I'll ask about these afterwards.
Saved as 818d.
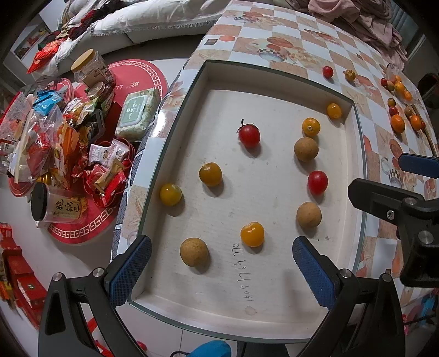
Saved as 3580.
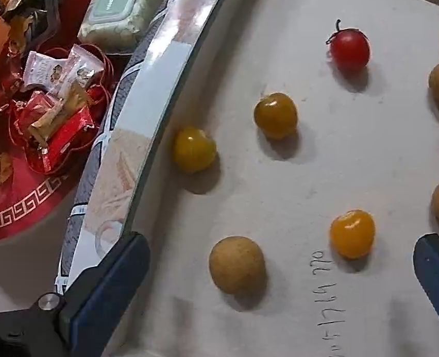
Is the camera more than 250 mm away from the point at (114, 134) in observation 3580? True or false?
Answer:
false
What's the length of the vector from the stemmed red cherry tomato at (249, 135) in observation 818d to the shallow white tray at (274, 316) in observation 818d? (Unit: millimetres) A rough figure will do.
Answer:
I get 192 mm.
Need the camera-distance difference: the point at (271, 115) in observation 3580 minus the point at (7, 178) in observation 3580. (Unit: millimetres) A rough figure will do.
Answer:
Estimated -268 mm.
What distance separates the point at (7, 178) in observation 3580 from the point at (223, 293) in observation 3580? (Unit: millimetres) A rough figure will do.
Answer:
That's roughly 424 mm.
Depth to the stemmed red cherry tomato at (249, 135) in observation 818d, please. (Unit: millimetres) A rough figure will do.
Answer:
About 159 mm from the camera.
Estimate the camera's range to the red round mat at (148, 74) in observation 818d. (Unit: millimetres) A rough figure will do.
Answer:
About 465 mm from the camera.
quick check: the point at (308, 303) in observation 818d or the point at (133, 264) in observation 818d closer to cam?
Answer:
Going with the point at (133, 264) in observation 818d.
